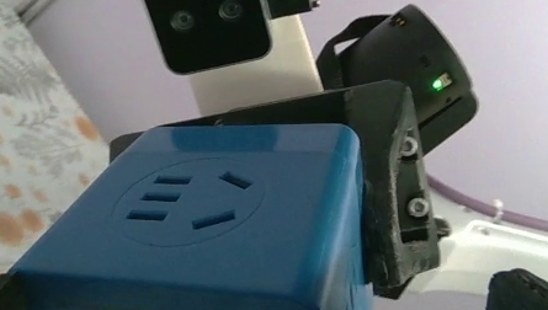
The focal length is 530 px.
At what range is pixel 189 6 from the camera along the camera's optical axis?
0.184 meters

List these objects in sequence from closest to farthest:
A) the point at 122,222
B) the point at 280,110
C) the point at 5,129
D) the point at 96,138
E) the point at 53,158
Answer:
the point at 122,222 < the point at 280,110 < the point at 5,129 < the point at 53,158 < the point at 96,138

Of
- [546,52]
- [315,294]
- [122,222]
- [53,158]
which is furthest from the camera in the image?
[546,52]

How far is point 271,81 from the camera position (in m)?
0.204

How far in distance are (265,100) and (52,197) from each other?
1.681 ft

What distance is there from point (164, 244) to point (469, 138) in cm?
75.1

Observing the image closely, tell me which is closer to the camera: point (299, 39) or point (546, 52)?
point (299, 39)

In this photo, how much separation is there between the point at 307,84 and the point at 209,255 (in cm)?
12.3

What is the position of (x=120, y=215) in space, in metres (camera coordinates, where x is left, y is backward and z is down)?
(0.031, -0.106, 0.012)

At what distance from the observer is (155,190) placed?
0.372 feet

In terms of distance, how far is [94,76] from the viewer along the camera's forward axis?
0.884 meters

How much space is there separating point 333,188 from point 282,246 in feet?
0.063

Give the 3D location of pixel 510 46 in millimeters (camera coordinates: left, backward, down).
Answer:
(-333, -761, -155)

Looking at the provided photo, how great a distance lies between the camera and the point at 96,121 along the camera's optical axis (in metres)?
0.889

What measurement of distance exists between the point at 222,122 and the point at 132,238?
3.80 inches

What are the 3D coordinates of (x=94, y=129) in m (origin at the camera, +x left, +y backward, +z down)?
(0.286, -0.828, -0.040)

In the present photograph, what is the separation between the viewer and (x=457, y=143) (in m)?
0.788

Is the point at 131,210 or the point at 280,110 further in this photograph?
the point at 280,110

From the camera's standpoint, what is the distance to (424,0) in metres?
0.776

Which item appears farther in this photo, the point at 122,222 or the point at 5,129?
the point at 5,129

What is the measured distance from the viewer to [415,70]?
259mm

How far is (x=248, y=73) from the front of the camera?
0.202 meters
